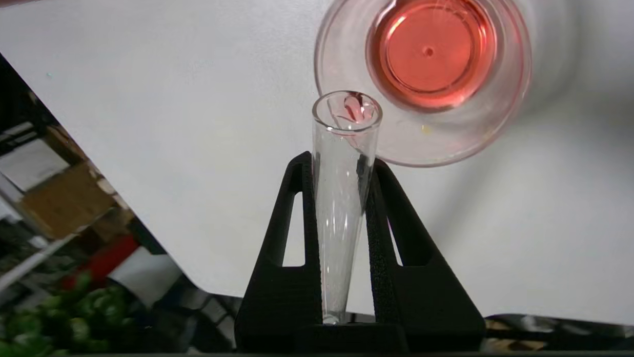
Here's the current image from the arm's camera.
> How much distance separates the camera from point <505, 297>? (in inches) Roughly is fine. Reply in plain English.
About 9 inches.
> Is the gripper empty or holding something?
It is holding a clear glass tube.
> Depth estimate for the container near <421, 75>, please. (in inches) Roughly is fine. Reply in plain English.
Its depth is about 7 inches.
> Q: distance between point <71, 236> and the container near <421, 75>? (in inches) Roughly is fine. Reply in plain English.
Just about 95 inches.
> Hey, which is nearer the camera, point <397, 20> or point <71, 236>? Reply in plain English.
That would be point <397, 20>.
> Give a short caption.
Gripper holding a glass tube near a dish of red liquid
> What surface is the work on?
A white tabletop
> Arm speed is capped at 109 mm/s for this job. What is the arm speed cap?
The arm speed is capped at 109 mm/s.
